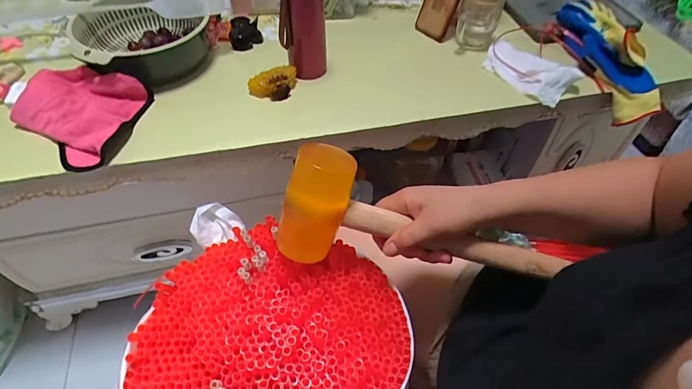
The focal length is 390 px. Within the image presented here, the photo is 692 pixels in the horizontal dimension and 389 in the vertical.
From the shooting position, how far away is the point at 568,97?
71.5 cm

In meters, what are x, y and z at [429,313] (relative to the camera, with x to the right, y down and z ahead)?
(0.113, 0.161, 0.534)

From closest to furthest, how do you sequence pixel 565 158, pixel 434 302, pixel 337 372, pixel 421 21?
pixel 337 372
pixel 434 302
pixel 421 21
pixel 565 158

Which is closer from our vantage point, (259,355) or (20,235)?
(259,355)

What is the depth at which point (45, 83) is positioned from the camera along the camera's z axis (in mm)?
612

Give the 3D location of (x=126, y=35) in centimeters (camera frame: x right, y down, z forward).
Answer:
(-41.5, -30.0, 74.3)

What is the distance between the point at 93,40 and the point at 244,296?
58.8cm

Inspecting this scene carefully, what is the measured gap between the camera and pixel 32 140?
0.600m

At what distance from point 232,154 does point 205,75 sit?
9.21 inches

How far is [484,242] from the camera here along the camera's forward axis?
0.409m

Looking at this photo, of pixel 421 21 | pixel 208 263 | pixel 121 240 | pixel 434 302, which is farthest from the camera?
pixel 421 21

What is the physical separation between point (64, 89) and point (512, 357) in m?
0.717

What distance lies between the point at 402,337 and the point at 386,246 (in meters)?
0.091

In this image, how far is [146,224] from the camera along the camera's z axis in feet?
2.370

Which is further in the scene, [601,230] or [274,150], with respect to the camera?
[274,150]

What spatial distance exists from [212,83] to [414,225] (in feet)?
1.751

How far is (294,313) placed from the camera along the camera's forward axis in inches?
15.46

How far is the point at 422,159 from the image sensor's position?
92.5 centimetres

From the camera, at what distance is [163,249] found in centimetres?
77.6

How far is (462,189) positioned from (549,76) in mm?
448

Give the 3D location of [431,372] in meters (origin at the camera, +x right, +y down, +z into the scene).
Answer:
(0.116, 0.243, 0.537)

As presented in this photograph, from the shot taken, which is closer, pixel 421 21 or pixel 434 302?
pixel 434 302

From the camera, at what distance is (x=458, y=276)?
0.519m
